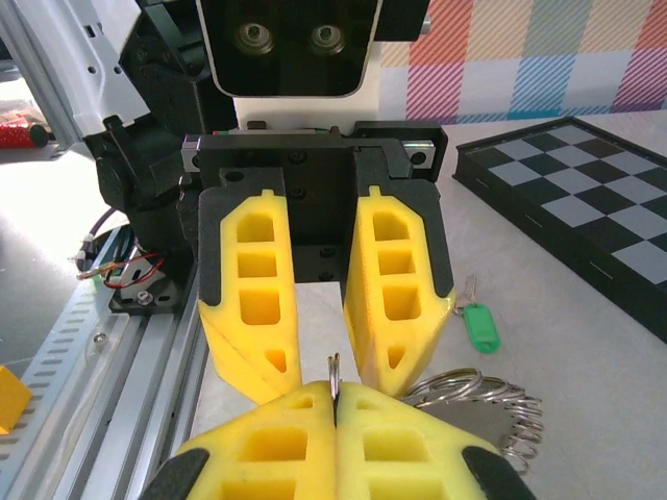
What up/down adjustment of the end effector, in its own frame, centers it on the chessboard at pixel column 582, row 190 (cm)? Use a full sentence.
The up/down offset of the chessboard at pixel column 582, row 190 from the tool axis, in the gripper's frame, is 5.2 cm down.
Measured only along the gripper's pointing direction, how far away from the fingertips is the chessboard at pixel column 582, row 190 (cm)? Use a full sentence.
Depth-wise, along the approach, the chessboard at pixel column 582, row 190 lies in front of the fingers by 32.7 cm.
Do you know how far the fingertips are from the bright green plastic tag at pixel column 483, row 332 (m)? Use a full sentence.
The distance separating the bright green plastic tag at pixel column 483, row 332 from the fingertips is 0.268 m.
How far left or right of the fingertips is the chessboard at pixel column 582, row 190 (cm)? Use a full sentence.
The arm's lateral step to align the jaws with the chessboard at pixel column 582, row 190 is 25.1 cm to the right.
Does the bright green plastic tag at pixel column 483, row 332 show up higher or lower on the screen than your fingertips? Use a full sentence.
In the picture, the bright green plastic tag at pixel column 483, row 332 appears higher than the fingertips.
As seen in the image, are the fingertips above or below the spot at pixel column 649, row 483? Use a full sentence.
The fingertips appear above the spot at pixel column 649, row 483 in the image.
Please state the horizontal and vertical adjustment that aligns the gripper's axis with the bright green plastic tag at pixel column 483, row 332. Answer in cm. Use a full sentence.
The sideways and vertical offset from the gripper's axis to the bright green plastic tag at pixel column 483, row 332 is 12.2 cm to the right and 13.2 cm down.
